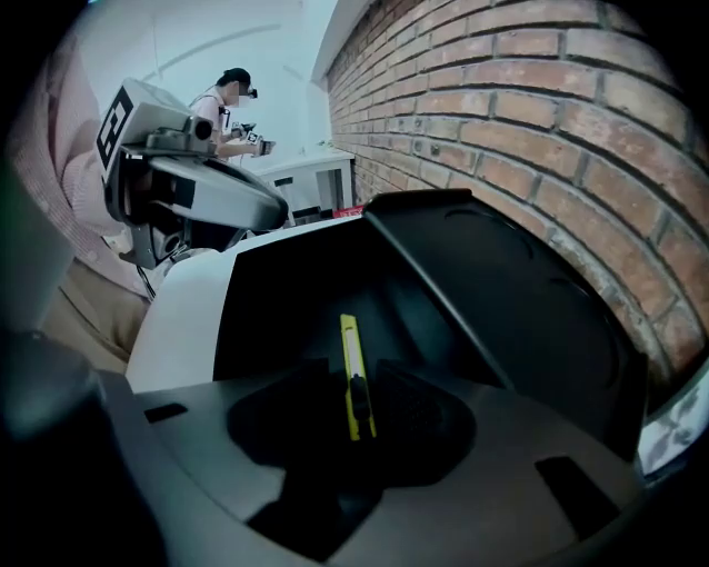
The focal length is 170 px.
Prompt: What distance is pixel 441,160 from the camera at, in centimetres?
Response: It's 30.8 centimetres away.

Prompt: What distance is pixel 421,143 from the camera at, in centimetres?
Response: It's 34.4 centimetres away.

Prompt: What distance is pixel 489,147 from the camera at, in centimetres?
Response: It's 18.9 centimetres away.

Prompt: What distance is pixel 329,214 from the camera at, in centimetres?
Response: It's 187.1 centimetres away.

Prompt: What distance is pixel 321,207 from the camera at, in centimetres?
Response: It's 178.5 centimetres away.

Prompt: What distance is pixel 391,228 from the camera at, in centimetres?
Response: It's 11.9 centimetres away.

